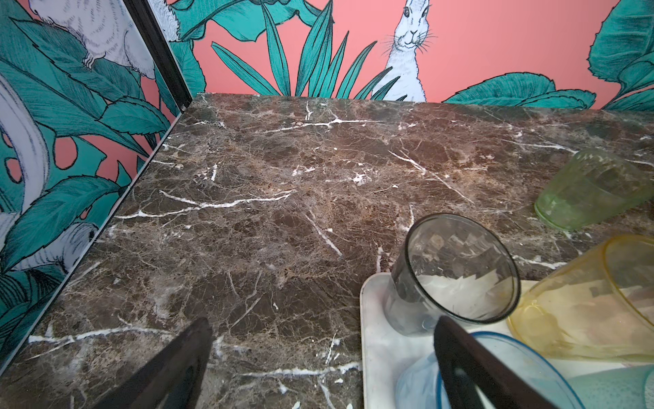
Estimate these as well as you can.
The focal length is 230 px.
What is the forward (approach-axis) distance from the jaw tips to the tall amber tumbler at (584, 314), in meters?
0.067 m
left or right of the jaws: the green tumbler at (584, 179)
right
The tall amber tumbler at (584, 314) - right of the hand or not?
yes
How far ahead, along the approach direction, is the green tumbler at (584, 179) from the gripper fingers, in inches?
8.1 in
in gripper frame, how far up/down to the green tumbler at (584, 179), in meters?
down: 0.025 m
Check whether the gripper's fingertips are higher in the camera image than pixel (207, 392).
yes
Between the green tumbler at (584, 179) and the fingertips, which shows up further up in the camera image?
the green tumbler at (584, 179)
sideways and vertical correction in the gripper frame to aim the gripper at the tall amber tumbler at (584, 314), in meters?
right: 0.223 m, down: 0.080 m
